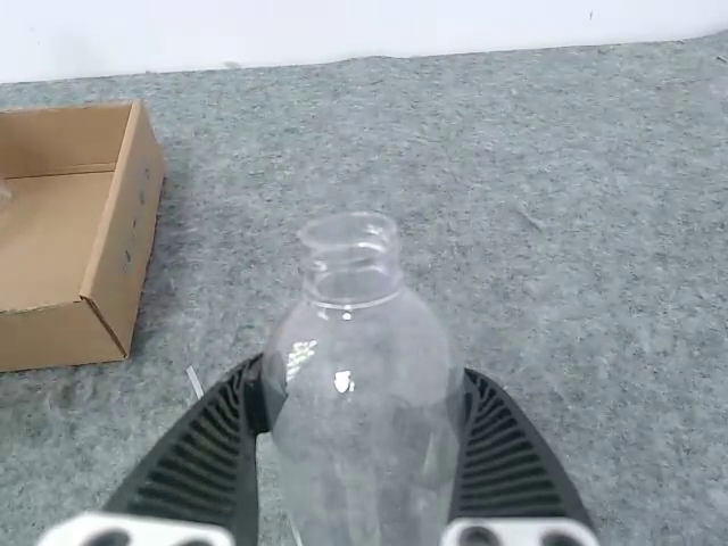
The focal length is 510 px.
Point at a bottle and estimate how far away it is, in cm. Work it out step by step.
Pixel: (362, 381)
Edges: (263, 379), (462, 379)
Span in the image = 462 − 263 = 199 px
True span ≈ 4.6 cm
Depth = focal length × true span ÷ span in the image = 510 × 4.6 ÷ 199 = 11.8 cm
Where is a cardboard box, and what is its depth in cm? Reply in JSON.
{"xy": [82, 170], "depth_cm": 35.5}
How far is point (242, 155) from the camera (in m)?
0.387
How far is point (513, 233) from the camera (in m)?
0.335
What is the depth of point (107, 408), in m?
0.249
